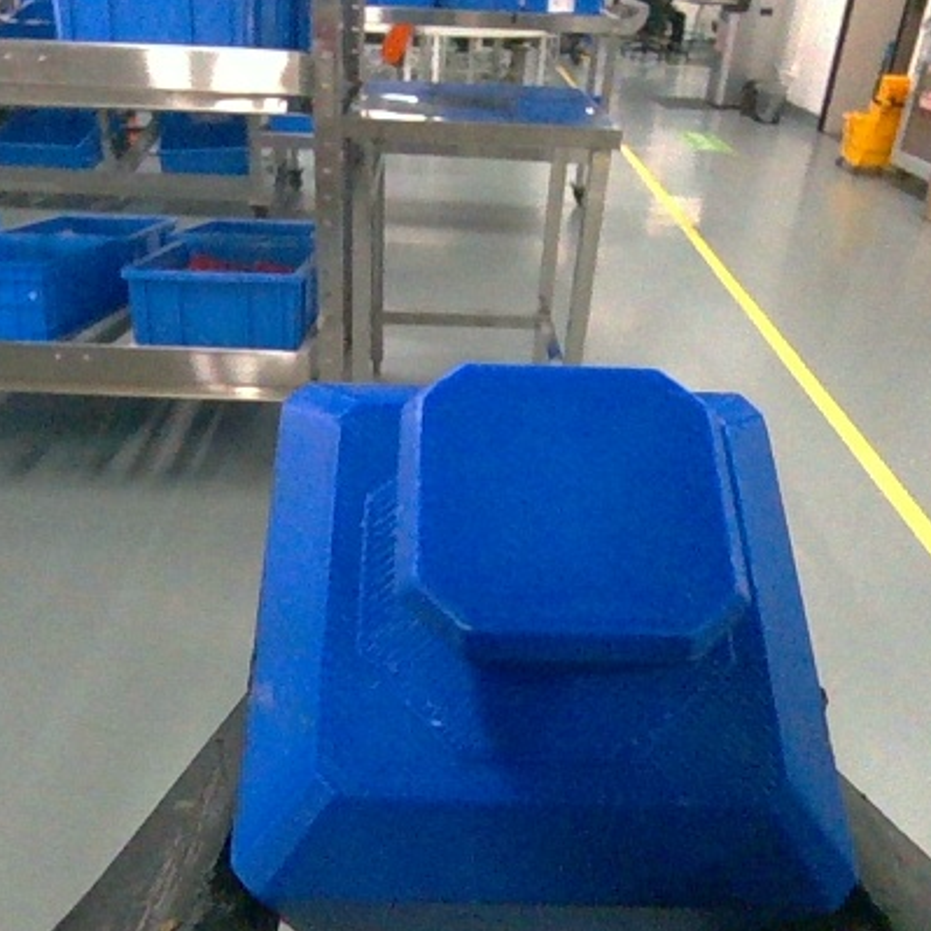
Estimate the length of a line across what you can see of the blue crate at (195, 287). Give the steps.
Physical size: about 36.4 cm
Endpoints: (129, 287), (313, 287)
Size in pixels = 313 - 129 = 184 px
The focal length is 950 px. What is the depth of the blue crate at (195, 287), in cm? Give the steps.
Depth = focal length * physical size / size in pixels = 950 * 36.4 / 184 = 187.9 cm
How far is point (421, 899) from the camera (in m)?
0.072
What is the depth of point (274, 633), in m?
0.072
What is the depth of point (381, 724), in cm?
6.6
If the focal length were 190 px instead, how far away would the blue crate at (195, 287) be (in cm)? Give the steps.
Depth = focal length * physical size / size in pixels = 190 * 36.4 / 184 = 37.6 cm
